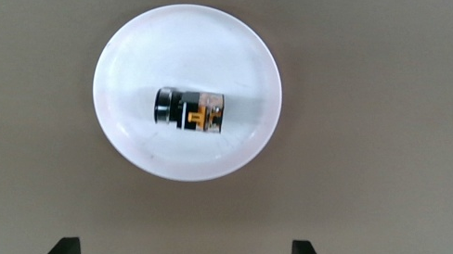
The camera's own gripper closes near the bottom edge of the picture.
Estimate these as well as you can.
What is the distance that the fingertips are from the plate at (193, 47)? [cm] Format: JSON
Answer: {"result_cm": 22.6}
